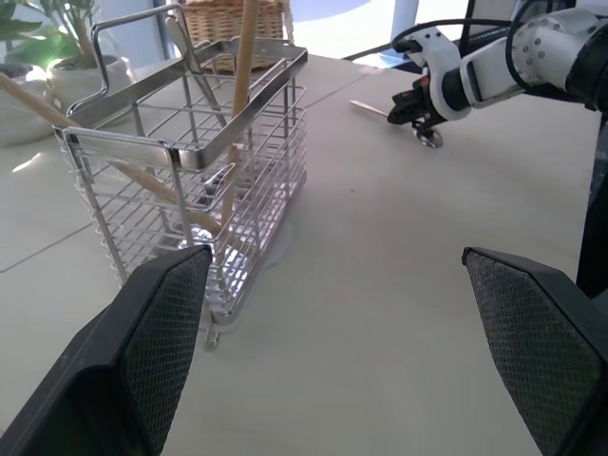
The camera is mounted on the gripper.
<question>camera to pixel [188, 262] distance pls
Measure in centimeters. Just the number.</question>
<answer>9</answer>
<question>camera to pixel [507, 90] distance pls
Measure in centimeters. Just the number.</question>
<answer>37</answer>
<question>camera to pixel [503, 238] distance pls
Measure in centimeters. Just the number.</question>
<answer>34</answer>
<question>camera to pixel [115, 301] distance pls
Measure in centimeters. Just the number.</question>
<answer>7</answer>
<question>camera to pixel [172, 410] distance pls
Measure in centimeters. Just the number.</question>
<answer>7</answer>
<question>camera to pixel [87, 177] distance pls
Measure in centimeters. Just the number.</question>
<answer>19</answer>
